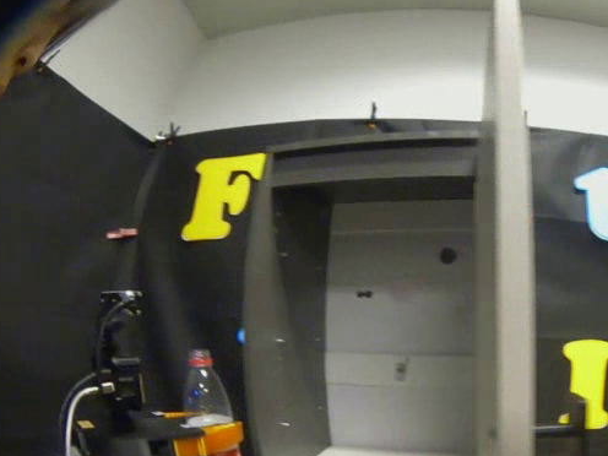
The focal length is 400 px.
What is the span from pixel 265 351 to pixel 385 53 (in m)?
1.254

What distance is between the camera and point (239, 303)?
42.69 inches

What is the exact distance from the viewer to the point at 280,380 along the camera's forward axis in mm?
617

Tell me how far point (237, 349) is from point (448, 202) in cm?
69.9

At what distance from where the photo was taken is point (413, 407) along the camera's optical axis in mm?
674

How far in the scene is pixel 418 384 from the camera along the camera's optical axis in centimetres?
68.5

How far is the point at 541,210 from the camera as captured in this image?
947 millimetres

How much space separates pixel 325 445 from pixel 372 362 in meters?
0.225

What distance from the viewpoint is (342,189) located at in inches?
27.76

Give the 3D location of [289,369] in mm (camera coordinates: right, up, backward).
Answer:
(-38, -268, -653)

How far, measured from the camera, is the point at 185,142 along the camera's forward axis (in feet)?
4.619

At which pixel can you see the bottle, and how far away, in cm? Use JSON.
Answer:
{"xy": [206, 390], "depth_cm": 65.1}

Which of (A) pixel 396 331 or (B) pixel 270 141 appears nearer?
(A) pixel 396 331

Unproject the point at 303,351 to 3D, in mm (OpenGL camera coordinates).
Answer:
(-11, -251, -706)

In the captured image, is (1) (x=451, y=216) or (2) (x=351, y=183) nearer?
(2) (x=351, y=183)

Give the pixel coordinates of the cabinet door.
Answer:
(506,243)

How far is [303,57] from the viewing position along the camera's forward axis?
4.783ft

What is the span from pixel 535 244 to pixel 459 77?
730 mm

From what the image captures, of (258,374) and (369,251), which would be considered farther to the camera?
(369,251)
